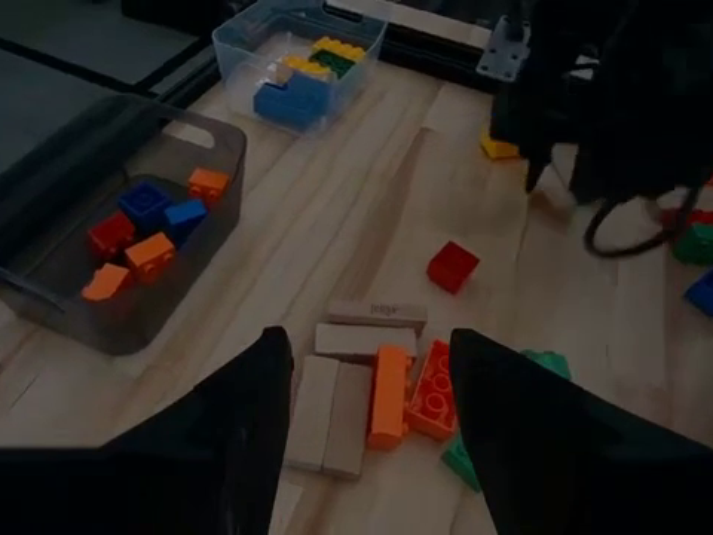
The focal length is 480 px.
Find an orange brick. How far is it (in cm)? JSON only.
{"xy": [149, 254], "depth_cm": 36.3}
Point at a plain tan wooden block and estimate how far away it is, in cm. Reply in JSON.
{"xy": [305, 451], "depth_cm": 30.6}
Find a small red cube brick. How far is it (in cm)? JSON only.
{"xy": [453, 262], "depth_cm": 40.4}
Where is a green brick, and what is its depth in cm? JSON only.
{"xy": [710, 245], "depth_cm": 44.2}
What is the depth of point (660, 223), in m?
0.49
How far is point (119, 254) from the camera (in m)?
0.38
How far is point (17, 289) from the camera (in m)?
0.30
